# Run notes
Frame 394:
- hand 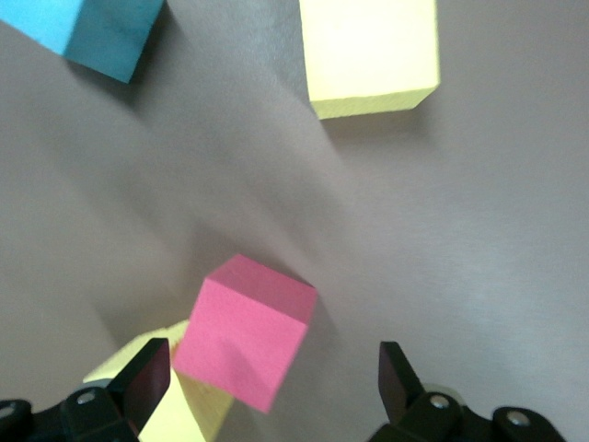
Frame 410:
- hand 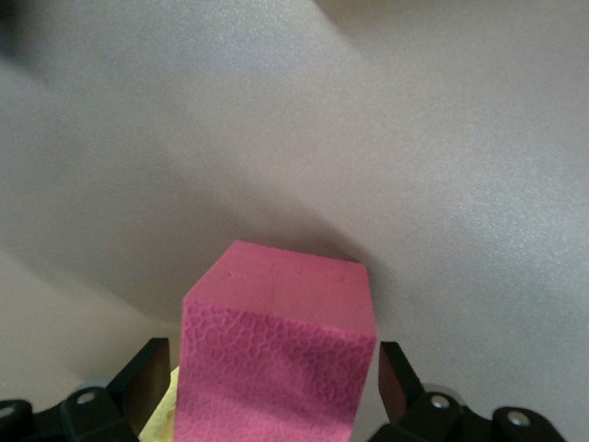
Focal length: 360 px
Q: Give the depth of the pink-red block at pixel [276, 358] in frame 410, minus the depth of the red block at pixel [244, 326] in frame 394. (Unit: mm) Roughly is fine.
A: -80mm
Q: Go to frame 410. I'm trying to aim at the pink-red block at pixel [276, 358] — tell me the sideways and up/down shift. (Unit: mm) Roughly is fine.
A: Right by 4mm, then up by 25mm
